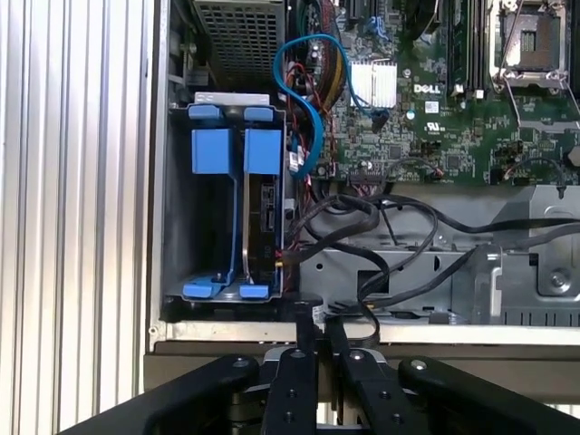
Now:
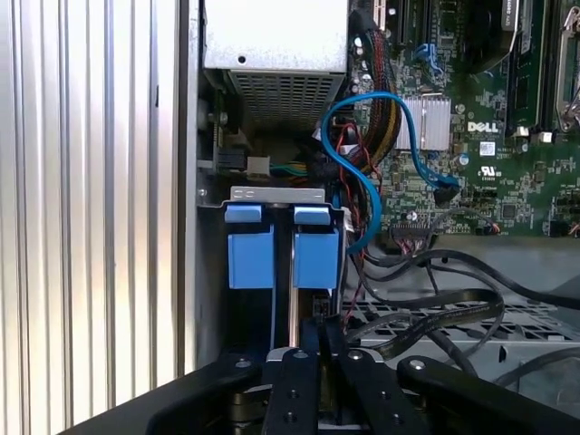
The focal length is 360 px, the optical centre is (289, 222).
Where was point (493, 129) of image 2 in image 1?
[436, 90]
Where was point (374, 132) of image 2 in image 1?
[324, 79]
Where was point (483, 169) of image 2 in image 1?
[429, 124]
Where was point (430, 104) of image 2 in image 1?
[379, 68]
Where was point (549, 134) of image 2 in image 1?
[481, 91]
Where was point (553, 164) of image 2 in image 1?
[489, 121]
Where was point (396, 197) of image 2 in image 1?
[353, 148]
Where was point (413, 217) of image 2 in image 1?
[369, 166]
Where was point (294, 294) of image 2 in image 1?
[246, 179]
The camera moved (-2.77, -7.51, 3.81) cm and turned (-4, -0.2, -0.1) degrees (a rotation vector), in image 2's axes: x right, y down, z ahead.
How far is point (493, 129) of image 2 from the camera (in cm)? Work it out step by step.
Same point in image 1: (436, 90)
Lens distortion: small
Corrected for the turn = (436, 90) rotated by (4, 0.2, 0.1) degrees = (442, 61)
Shift in y = 61 - 129 = -68 px
Pixels from centre = 61 - 222 = -161 px
Depth = (focal length × move down - pixels from centre × move ahead) / shift = (360 × (-7.51) - (-161) × 3.81) / (-68) = (-2703.6 - (-613.41)) / (-68) = -2090.19 / (-68) = 30.7 cm
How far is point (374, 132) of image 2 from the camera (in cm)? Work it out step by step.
Same point in image 1: (324, 79)
Lens distortion: small
Corrected for the turn = (324, 79) rotated by (4, 0.2, 0.1) degrees = (327, 49)
Shift in y = 49 - 132 = -83 px
Pixels from centre = 49 - 222 = -173 px
Depth = (focal length × move down - pixels from centre × move ahead) / shift = (360 × (-7.51) - (-173) × 3.81) / (-83) = (-2703.6 - (-659.13)) / (-83) = -2044.47 / (-83) = 24.6 cm
